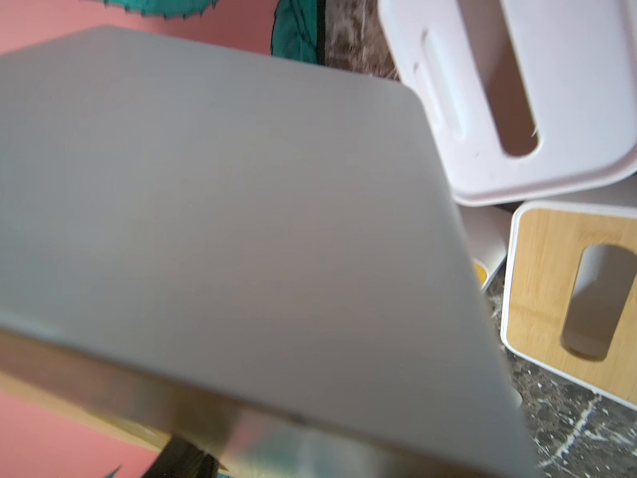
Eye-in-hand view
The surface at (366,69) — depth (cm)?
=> 36.0 centimeters
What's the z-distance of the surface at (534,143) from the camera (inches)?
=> 8.1 inches
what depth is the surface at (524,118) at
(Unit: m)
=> 0.203 meters
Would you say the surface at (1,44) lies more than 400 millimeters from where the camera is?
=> nope
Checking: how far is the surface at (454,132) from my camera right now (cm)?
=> 23.8 centimeters
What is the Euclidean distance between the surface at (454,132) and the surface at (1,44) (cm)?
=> 38.0 centimeters
